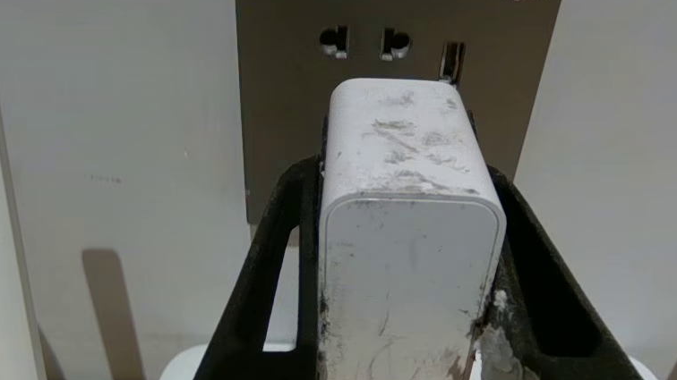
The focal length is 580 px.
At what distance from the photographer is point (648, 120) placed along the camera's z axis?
18.4cm

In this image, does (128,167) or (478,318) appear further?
(128,167)

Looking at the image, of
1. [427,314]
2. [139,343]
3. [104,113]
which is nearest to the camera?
[427,314]

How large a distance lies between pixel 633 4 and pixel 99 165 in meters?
0.172

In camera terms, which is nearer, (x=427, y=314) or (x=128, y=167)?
(x=427, y=314)

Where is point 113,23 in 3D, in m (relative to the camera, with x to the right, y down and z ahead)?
(-0.065, -0.048, 0.169)

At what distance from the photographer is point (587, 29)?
6.63 inches

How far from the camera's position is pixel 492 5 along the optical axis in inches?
6.14

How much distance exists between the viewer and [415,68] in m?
0.166

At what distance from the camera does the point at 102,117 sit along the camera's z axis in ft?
0.610

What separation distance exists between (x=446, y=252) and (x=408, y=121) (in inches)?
1.10

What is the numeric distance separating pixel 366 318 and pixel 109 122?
0.399ft

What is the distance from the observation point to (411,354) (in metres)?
0.110

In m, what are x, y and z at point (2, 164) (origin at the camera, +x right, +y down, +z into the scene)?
(-0.074, -0.006, 0.129)

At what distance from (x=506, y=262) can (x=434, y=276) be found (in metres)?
0.013

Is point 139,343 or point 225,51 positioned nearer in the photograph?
point 225,51

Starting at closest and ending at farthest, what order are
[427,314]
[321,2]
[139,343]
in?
[427,314], [321,2], [139,343]

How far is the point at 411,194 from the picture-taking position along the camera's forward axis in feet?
0.303

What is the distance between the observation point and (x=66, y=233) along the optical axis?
8.32 inches

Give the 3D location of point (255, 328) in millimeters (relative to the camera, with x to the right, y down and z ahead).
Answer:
(-12, 20, 85)

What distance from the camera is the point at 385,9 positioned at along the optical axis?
15.7 centimetres

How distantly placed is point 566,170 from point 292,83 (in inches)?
3.79

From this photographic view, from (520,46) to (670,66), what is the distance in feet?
0.167
